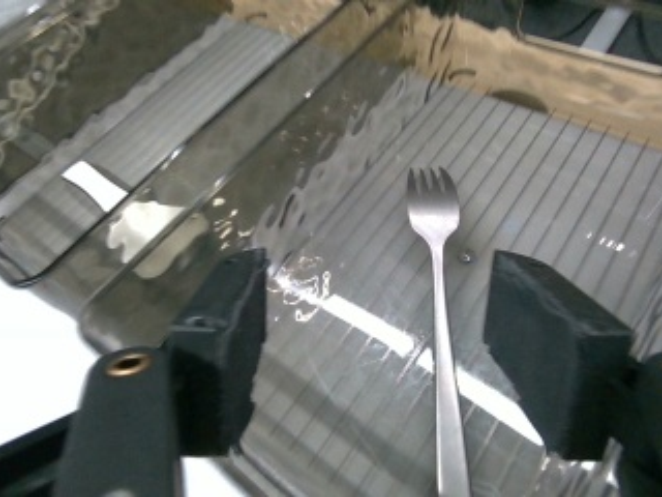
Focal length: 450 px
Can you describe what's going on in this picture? A dark two-fingered gripper is positioned over clear plastic trays with ridged bottoms. A metal utensil lies in the nearer tray, and a whitish, irregular shape shows near the tray walls on the left. Light reflects brightly off the shiny plastic.
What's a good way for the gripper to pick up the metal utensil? Close gently around its narrow handle.
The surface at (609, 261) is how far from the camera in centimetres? 20.7
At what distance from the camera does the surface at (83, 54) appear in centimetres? 28.5
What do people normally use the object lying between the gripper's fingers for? It is used for spearing and lifting food when eating.
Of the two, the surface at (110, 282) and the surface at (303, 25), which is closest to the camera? surface at (110, 282)
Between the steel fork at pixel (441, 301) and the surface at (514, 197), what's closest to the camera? steel fork at pixel (441, 301)
